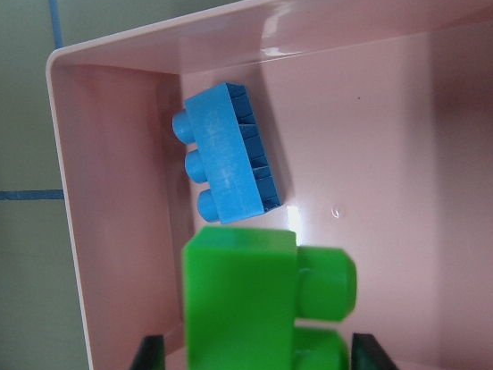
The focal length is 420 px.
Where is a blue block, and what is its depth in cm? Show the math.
Location: (217, 120)
Opposite edges: (204, 91), (243, 218)
Apparent size = sqrt((243 - 204)**2 + (218 - 91)**2) = 133 px
True size ~ 9.3 cm
Depth = focal length * true size / apparent size = 420 * 9.3 / 133 = 29.4 cm
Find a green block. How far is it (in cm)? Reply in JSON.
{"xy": [246, 274], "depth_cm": 14.2}
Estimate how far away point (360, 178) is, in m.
0.286
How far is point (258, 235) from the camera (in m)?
0.158
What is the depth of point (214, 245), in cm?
14.5
